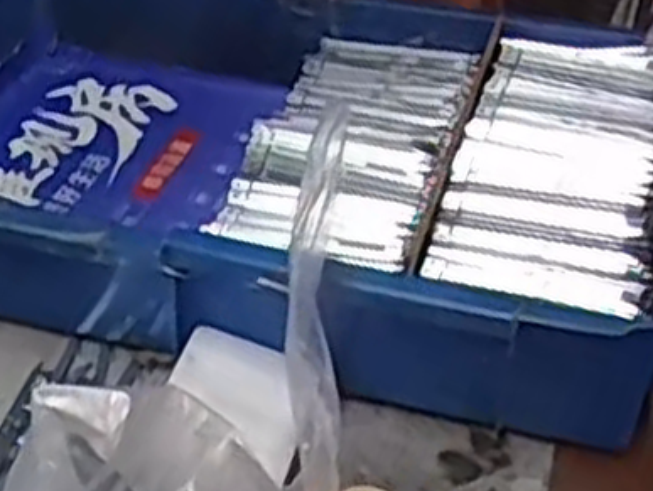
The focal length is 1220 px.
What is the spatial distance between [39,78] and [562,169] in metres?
0.355

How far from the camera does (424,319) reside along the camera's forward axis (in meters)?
0.490

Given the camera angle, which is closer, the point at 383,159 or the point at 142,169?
the point at 383,159

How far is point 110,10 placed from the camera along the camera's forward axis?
0.766 metres

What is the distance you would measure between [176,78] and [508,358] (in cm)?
34.7

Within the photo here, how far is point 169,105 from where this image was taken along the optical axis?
2.457ft

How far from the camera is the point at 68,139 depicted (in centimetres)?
71.0

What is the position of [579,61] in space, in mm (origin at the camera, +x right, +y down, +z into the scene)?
(138, -101, 674)

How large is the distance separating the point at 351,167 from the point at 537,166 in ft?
0.294

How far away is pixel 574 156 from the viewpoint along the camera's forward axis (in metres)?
0.586

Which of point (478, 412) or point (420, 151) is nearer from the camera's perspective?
point (478, 412)

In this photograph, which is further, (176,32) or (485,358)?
(176,32)

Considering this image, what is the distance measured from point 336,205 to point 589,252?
12.1 cm

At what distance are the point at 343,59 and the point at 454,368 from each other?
260 mm

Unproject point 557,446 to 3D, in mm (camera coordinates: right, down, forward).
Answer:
(97, 84, 527)

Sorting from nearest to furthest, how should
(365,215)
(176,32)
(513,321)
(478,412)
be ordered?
(513,321), (478,412), (365,215), (176,32)

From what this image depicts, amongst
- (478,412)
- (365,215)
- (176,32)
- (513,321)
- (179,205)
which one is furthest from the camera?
(176,32)

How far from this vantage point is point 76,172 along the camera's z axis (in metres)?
0.683

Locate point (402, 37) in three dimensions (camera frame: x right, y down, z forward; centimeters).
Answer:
(4.4, -12.0, 70.7)

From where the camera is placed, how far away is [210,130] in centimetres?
72.7

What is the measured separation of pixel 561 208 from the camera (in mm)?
563

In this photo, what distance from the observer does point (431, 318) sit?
490 mm
